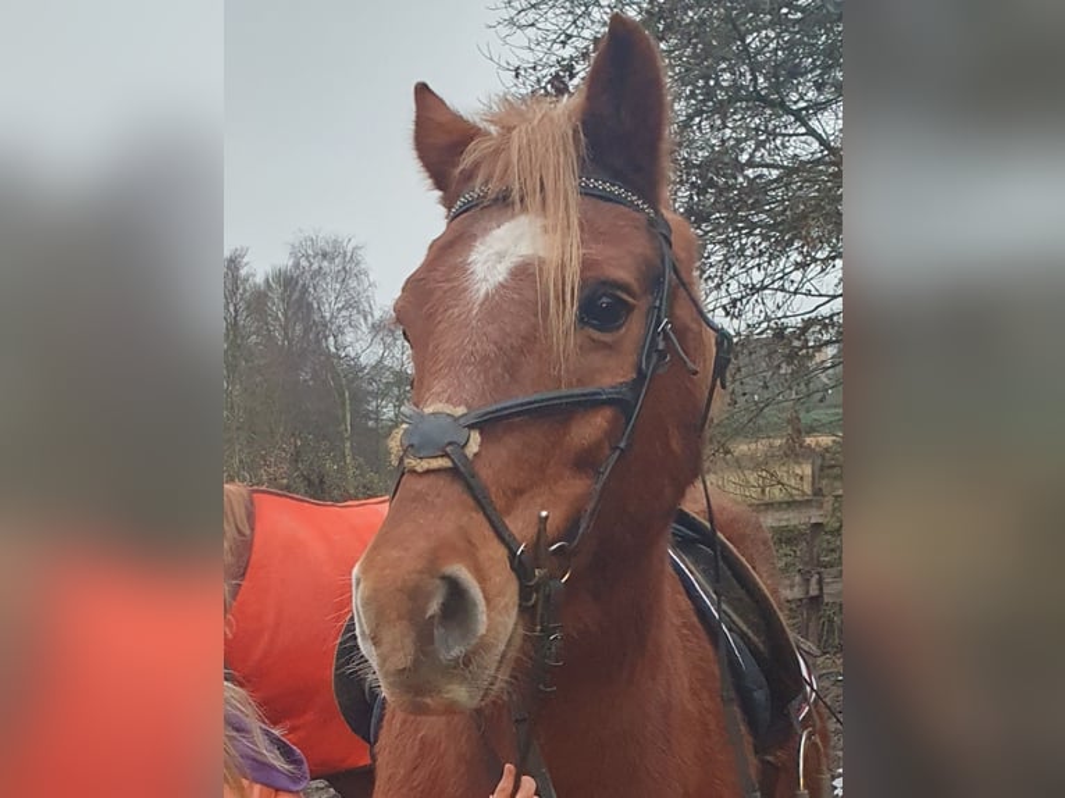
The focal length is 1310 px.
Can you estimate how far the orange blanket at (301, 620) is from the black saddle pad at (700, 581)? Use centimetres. 91.3
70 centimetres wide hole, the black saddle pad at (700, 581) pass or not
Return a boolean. true
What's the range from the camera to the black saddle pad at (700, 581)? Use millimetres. 2607
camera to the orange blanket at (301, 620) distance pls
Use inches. 114.7
